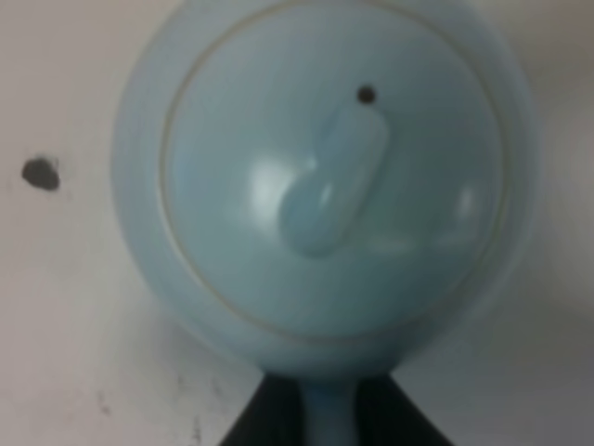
What is the depth value of point (x=39, y=213)?
A. 33.5cm B. 16.4cm
=> B
Report the depth value at point (x=59, y=122).
A. 8.1cm B. 32.3cm C. 64.4cm D. 16.2cm
=> D
Where along the depth axis is point (x=129, y=336), counting from the camera?
A. 16.8cm B. 31.8cm C. 8.8cm
=> A
Now find how far point (x=146, y=321) is from point (x=59, y=122).
A. 6.2cm B. 12.2cm
=> A
Distance of point (x=564, y=334) from the lens?
A. 10.4cm B. 26.3cm C. 16.5cm
=> C
Please tell me the depth of point (x=146, y=321) as seen from the camera.
A. 33.5cm B. 16.7cm
=> B
